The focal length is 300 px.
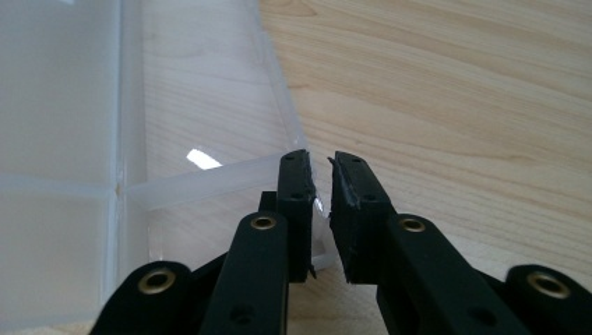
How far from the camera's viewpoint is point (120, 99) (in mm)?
161

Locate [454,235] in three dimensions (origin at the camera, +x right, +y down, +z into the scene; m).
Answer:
(0.065, 0.028, 0.124)

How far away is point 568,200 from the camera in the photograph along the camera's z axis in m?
0.13

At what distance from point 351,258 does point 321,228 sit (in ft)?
0.09

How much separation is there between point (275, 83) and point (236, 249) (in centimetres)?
11.9

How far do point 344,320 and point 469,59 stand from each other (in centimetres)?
16.2

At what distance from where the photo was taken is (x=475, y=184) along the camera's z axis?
136 millimetres

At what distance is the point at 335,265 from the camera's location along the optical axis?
10.6 cm

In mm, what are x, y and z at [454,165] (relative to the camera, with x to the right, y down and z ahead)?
(74, -1, 141)

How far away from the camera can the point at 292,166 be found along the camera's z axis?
9.4cm

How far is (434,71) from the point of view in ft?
0.56

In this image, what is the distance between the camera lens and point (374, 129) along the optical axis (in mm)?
150

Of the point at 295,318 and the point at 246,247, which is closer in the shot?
the point at 246,247

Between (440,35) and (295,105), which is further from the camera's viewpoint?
(440,35)

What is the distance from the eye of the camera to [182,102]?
0.517 feet

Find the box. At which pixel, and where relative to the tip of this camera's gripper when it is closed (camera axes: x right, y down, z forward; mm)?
(85,140), offset (-109, -19, 32)

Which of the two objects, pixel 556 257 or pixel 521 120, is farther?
pixel 521 120

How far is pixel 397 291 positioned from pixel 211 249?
6.1 cm
